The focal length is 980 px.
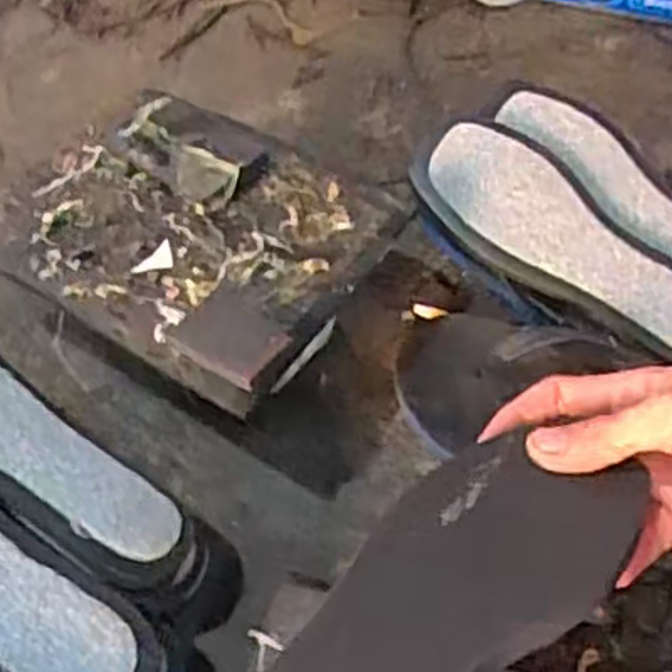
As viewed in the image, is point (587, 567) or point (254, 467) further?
point (254, 467)

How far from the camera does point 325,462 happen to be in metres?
0.627

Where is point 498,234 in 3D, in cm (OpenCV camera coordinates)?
(11.0, -7.0, 66.0)

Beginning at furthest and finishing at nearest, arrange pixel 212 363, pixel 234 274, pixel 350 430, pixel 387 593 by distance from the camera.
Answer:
pixel 350 430 → pixel 234 274 → pixel 212 363 → pixel 387 593

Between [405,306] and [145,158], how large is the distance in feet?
0.698

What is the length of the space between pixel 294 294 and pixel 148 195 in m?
0.125

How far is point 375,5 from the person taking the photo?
93.3 cm

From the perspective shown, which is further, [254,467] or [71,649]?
[254,467]

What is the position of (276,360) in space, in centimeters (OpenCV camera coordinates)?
(-3.2, 1.2, 52.4)

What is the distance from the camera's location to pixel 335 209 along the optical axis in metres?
0.603

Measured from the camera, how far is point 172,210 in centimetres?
60.7

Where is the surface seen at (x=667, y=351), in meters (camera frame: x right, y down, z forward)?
(0.219, 0.010, 0.647)

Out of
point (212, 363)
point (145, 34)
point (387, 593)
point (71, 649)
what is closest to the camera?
point (387, 593)

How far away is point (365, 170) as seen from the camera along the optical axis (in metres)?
0.801

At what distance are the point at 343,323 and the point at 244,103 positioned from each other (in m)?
0.236

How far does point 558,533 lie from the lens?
421 millimetres

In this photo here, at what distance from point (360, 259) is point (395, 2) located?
487 millimetres

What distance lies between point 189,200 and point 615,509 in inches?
12.51

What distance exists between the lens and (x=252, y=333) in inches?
21.07

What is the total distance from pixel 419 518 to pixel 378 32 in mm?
609

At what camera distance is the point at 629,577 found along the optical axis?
0.416 meters

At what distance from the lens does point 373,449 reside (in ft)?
2.073

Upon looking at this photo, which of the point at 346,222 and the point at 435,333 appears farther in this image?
the point at 435,333
